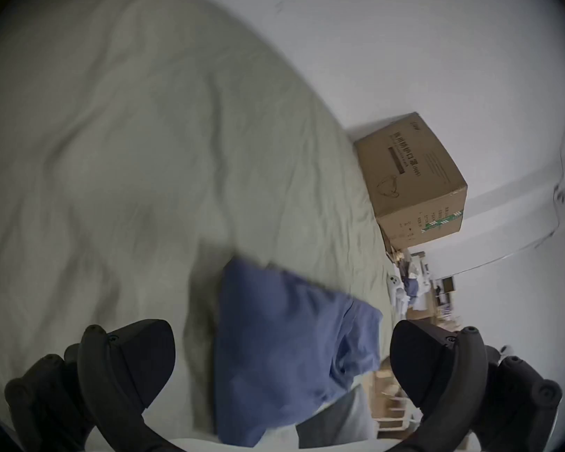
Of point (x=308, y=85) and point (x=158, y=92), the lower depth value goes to point (x=158, y=92).
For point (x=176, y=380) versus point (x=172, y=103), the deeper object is point (x=172, y=103).
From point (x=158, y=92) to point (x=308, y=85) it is 87.9 centimetres.
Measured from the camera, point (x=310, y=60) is 75.0 centimetres away.
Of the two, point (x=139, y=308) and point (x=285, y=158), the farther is point (x=285, y=158).
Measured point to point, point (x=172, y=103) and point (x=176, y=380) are 26.4 centimetres apart.
